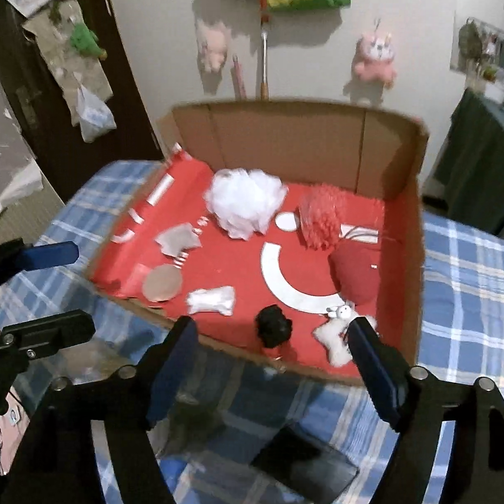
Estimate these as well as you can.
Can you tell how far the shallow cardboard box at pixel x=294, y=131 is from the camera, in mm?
308 millimetres
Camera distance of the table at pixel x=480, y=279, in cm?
25.1 centimetres
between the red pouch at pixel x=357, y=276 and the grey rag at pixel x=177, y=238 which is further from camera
the grey rag
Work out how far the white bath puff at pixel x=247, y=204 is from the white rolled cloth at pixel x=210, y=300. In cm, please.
11.6 centimetres
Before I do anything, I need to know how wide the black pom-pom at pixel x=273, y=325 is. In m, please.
0.033 metres
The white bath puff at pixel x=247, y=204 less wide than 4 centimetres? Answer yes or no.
no
